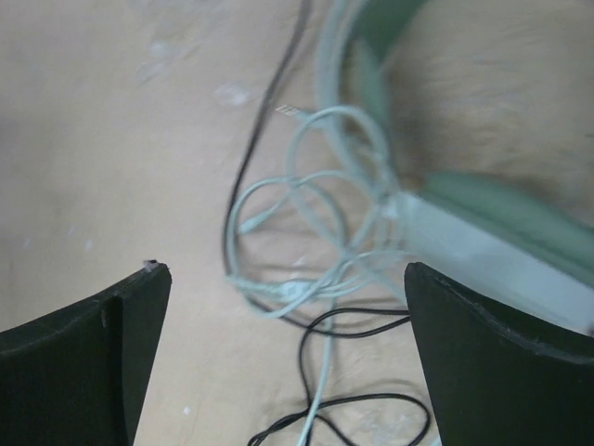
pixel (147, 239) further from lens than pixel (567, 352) Yep
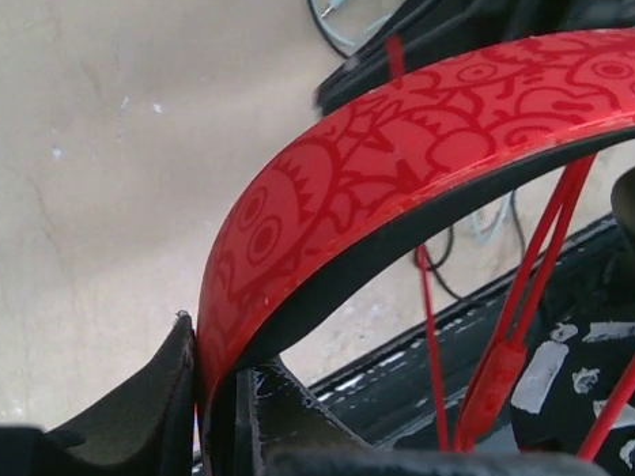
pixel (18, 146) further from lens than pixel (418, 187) Yep
